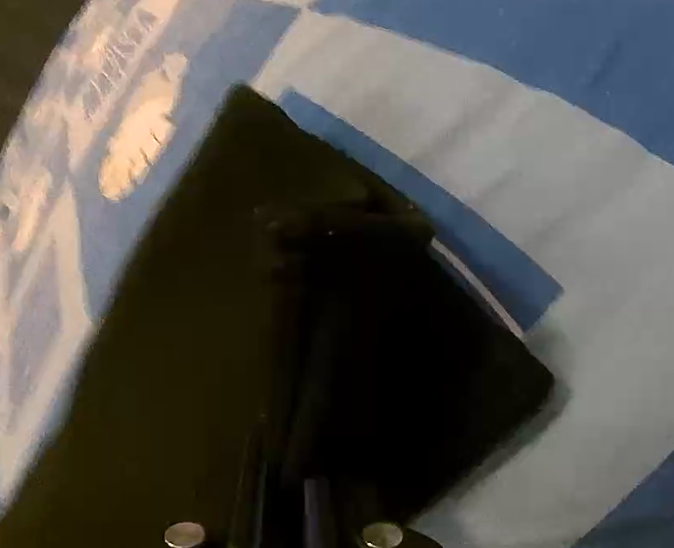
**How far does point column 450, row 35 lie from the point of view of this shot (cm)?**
Approx. 16.8 cm.

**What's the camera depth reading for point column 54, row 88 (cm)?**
Approx. 80.3 cm.

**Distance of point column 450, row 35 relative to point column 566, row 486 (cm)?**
Approx. 15.0 cm.

